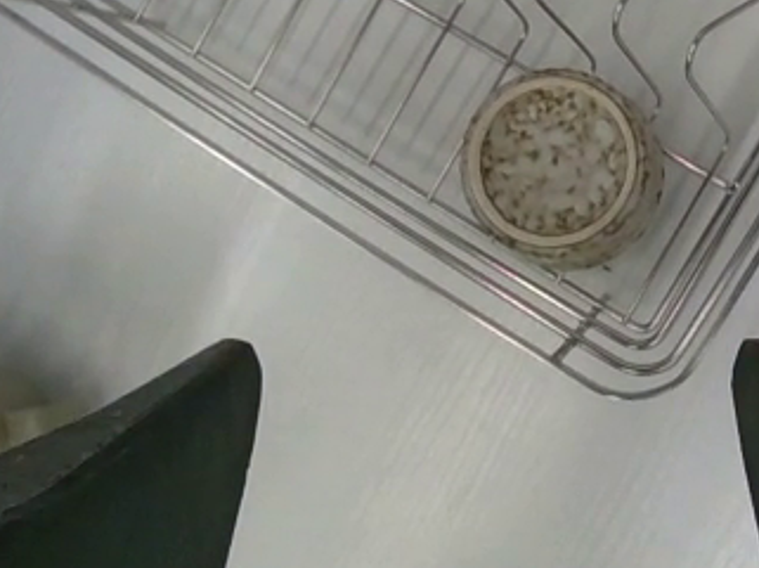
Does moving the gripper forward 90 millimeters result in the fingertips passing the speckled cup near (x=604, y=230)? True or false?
false
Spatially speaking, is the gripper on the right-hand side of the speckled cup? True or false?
false
